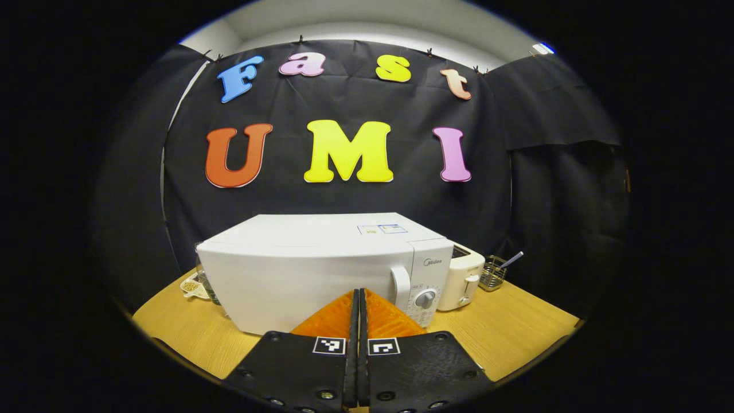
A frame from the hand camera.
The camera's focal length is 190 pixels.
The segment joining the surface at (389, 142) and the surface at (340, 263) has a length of 60.0 cm.
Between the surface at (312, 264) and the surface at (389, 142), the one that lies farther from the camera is the surface at (389, 142).
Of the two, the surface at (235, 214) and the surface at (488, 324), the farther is the surface at (235, 214).
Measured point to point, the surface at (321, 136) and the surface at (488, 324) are 81.3 cm apart.
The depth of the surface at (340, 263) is 20.3 cm.
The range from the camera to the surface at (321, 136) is 62.3 cm.
